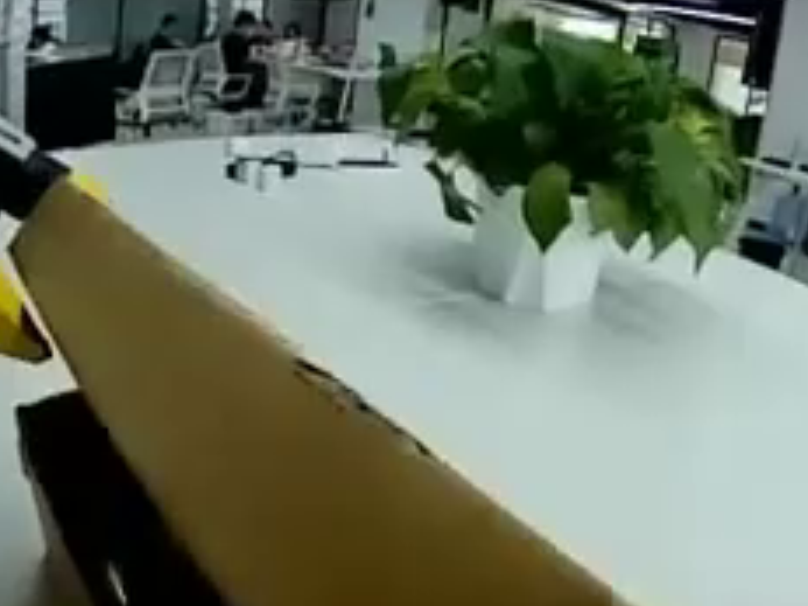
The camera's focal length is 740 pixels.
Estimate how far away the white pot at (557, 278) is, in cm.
78.6
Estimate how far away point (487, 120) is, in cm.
64.2
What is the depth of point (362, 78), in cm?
574.5
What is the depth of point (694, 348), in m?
0.722
